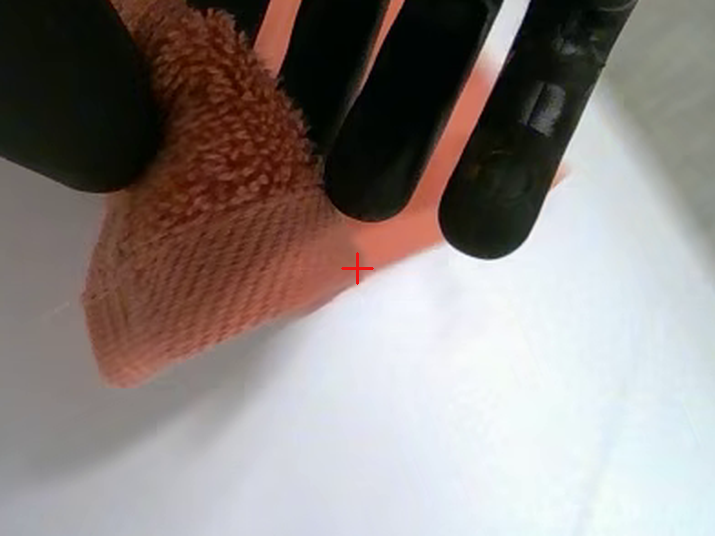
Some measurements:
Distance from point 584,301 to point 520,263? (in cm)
5.9 cm

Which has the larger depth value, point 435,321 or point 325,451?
Point 435,321

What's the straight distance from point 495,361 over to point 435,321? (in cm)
3.8 cm

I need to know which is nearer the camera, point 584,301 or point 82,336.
Point 82,336

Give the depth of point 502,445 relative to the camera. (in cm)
28.6 cm

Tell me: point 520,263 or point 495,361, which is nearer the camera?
Point 495,361

